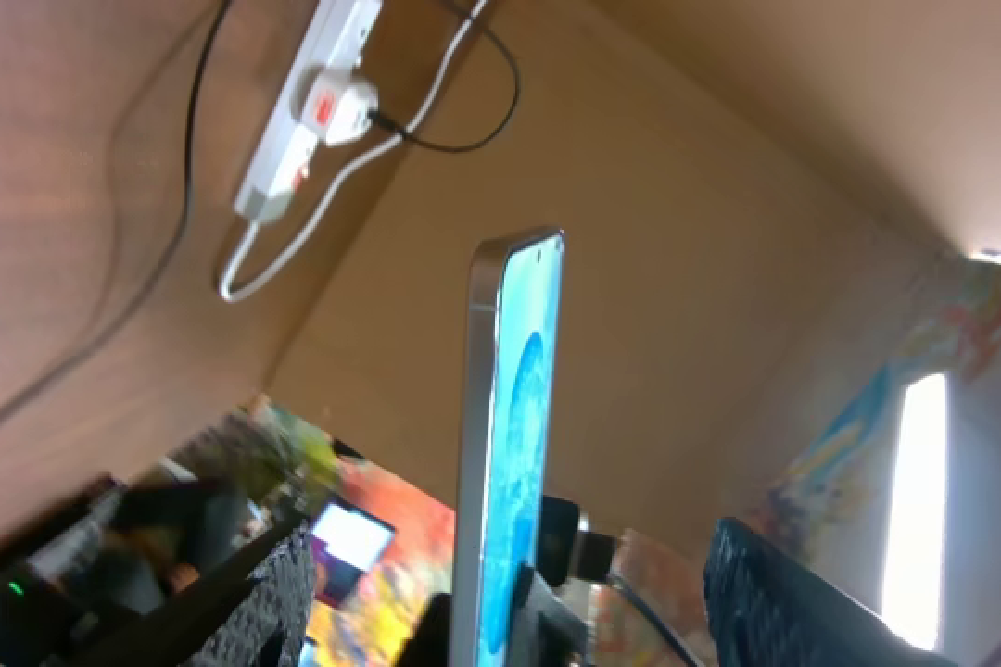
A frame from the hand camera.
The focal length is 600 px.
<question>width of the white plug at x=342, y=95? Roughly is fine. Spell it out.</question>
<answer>fifty millimetres</answer>
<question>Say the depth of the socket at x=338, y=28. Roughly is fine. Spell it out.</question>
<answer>four hundred twenty-six millimetres</answer>
